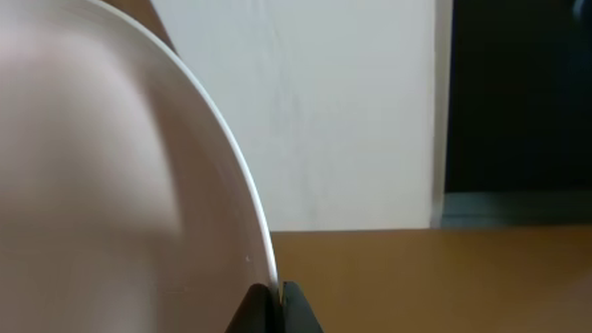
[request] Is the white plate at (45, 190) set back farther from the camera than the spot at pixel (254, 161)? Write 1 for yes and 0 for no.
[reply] 0
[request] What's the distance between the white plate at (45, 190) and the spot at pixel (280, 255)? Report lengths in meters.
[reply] 0.821 m
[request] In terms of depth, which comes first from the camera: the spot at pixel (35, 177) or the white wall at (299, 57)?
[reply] the spot at pixel (35, 177)
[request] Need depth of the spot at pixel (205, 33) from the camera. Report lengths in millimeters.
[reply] 580 mm
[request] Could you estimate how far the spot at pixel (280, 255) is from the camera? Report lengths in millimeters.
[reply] 935 mm
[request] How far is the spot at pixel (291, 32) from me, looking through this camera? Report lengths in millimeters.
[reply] 570 mm
